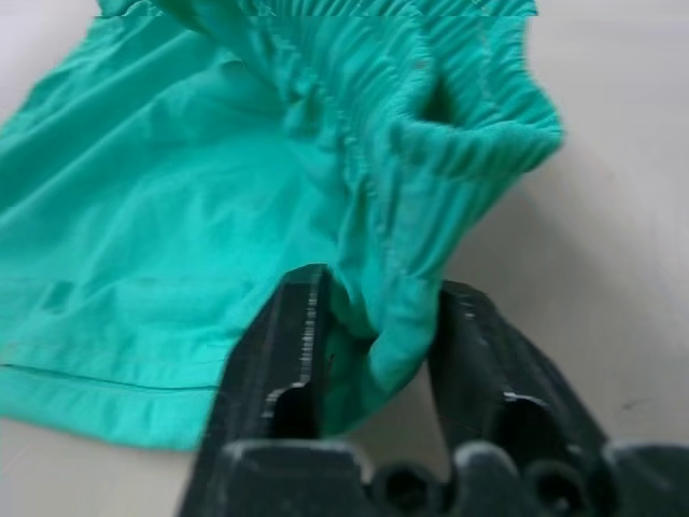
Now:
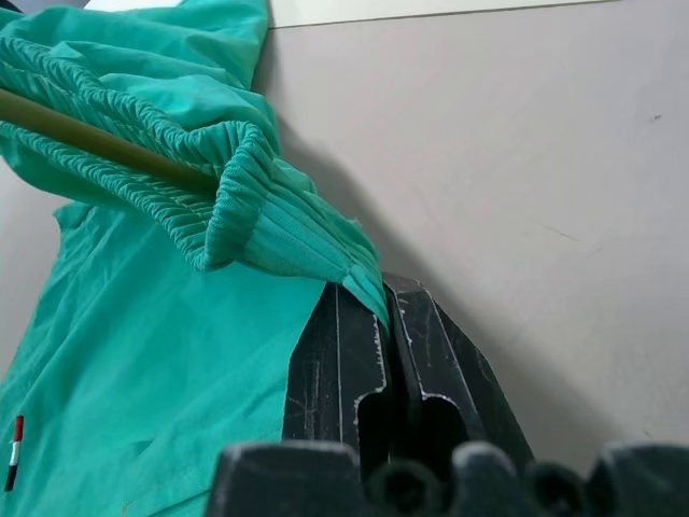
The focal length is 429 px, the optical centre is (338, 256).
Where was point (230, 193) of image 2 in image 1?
moved
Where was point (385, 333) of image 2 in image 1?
on the gripper
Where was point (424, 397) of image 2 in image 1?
on the gripper
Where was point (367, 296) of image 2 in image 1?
moved
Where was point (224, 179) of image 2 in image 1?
moved
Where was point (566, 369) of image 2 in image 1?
out of view
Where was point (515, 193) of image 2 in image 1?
out of view
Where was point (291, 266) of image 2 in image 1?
moved
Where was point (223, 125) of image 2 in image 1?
moved
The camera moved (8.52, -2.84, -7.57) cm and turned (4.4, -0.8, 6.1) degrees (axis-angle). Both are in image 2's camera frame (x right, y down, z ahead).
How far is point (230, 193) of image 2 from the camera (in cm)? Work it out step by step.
In image 1: it moved, so can't triangulate
Estimated depth ~ 8.1 cm
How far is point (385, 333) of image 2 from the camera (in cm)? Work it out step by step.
In image 1: it moves with the camera, so can't triangulate
Estimated depth ~ 6.8 cm
